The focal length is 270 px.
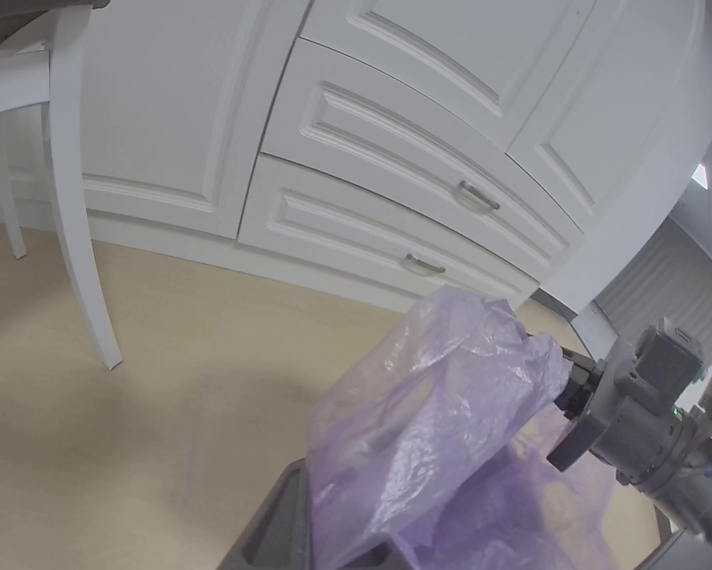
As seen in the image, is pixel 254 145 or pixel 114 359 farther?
pixel 254 145

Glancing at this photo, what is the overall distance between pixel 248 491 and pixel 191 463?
8.4cm

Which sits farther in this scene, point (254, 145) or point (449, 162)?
point (449, 162)

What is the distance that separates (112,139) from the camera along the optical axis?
1.011ft

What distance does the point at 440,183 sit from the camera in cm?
48.4

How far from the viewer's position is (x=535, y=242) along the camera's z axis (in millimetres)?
606

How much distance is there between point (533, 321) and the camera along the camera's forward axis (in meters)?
1.345

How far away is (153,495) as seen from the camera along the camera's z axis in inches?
7.56

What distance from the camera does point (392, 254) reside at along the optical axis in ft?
1.910

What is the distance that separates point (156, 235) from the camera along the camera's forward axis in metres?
0.449

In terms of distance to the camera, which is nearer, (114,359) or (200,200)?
(114,359)

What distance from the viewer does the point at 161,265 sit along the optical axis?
46.1cm

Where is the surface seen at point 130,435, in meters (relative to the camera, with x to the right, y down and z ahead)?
(-0.286, 0.185, 0.227)

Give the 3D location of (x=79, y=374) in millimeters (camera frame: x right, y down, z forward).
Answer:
(-390, 113, 236)

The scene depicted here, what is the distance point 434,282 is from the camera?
657 mm

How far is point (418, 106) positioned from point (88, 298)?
1.712 ft

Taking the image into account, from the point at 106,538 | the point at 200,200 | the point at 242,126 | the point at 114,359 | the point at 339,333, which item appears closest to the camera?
the point at 106,538

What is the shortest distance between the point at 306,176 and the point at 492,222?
0.393 meters

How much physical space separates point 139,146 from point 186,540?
22.85 inches

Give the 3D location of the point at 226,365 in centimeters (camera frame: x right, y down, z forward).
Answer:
(-20.8, 12.6, 38.0)

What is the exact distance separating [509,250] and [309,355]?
0.524 m

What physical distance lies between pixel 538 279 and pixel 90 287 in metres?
0.940

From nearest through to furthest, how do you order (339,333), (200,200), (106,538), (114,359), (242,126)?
(106,538) < (114,359) < (242,126) < (200,200) < (339,333)
